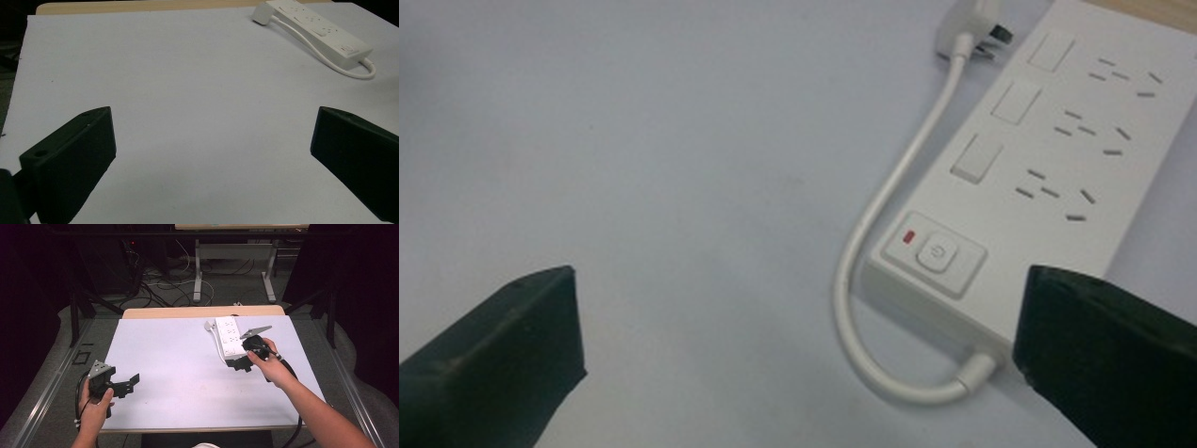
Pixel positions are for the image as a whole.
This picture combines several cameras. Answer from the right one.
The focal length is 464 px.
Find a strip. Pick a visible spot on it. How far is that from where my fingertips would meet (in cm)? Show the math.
Where the fingertips would meet: at (789, 280), depth ~ 11.2 cm
Strip: at (1048, 160), depth ~ 22.0 cm
Ahead = object depth - fingertip depth = 22.0 - 11.2 = 10.8 cm
Right of the fingertips ~ 13.3 cm
Down from the fingertips ~ -5.2 cm
Straight-line distance = sqrt(ahead**2 + right**2 + down**2) = sqrt(10.8**2 + 13.3**2 + (-5.2)**2) = 17.9 cm
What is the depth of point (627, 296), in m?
0.235
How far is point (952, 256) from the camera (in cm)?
20.0
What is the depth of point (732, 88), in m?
0.297
